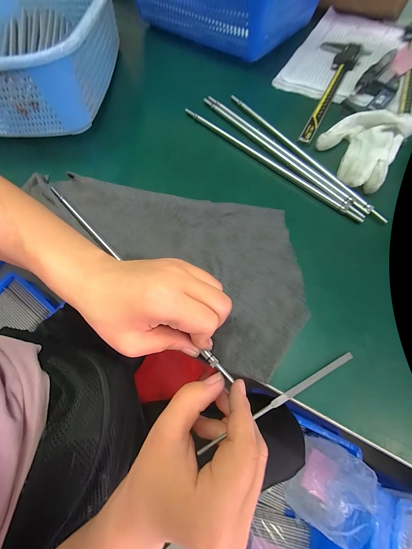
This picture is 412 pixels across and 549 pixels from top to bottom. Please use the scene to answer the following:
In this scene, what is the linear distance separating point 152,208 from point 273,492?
0.813 m

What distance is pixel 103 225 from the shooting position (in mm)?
227

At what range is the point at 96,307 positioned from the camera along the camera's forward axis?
14.2 cm

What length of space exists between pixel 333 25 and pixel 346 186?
43.5 centimetres

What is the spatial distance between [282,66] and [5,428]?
2.027 ft

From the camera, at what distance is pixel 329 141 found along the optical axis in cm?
27.1

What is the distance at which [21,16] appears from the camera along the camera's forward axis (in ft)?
1.104

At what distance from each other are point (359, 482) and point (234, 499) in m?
0.544

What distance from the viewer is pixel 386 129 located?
0.261 metres

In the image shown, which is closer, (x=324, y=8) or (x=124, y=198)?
(x=124, y=198)

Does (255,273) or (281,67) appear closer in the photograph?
(255,273)

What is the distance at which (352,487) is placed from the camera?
17.31 inches

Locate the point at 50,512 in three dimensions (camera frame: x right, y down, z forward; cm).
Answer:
(-15.9, 24.3, 21.3)

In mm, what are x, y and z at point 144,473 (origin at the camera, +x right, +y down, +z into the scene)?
(-39, 126, 132)

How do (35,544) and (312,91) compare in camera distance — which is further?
(312,91)

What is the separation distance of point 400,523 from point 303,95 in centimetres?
83.1

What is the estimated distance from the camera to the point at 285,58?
361 mm

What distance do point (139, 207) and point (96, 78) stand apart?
232 millimetres

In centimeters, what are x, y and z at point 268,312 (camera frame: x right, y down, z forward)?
(5.6, 3.5, 18.9)

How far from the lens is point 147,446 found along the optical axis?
0.462 ft

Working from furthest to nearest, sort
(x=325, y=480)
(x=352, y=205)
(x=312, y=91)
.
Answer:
(x=325, y=480) > (x=312, y=91) > (x=352, y=205)

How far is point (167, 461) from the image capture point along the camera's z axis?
0.128 metres

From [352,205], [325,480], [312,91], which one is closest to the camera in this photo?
[352,205]
